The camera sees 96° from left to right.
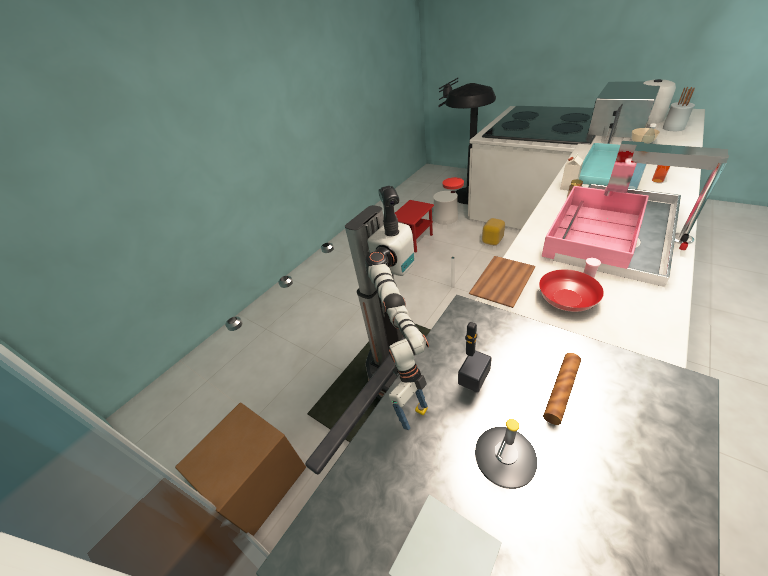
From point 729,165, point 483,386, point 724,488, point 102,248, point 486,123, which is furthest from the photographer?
point 486,123

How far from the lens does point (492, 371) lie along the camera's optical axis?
4.330 feet

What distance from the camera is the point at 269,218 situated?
3185 mm

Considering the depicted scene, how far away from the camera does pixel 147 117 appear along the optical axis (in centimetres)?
219.0

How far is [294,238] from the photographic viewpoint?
3.51 metres

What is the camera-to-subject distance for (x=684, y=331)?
1.38 metres

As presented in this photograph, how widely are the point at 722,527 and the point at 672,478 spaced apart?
114.5 centimetres

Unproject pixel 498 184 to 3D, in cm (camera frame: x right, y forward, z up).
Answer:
(114.5, 344.3, 103.5)

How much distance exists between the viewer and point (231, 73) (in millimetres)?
2533

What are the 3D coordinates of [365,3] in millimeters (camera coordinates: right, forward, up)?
(-182, 3379, 2792)

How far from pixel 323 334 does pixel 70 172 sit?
6.192 feet

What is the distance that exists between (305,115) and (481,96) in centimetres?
173.9

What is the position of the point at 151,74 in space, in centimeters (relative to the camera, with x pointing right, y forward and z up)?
(-144.6, 214.2, 132.8)

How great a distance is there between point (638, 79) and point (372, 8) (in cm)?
271.8

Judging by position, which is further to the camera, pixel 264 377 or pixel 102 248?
pixel 264 377

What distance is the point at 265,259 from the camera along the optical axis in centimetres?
328.4

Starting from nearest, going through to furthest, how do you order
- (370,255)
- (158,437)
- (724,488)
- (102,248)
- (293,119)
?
(370,255)
(724,488)
(102,248)
(158,437)
(293,119)

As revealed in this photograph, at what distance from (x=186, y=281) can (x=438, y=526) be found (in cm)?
254.7

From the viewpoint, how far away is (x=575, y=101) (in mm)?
3753

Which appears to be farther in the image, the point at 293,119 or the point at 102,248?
the point at 293,119

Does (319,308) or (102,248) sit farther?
(319,308)

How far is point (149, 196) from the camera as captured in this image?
7.638ft

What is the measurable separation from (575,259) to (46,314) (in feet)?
9.89
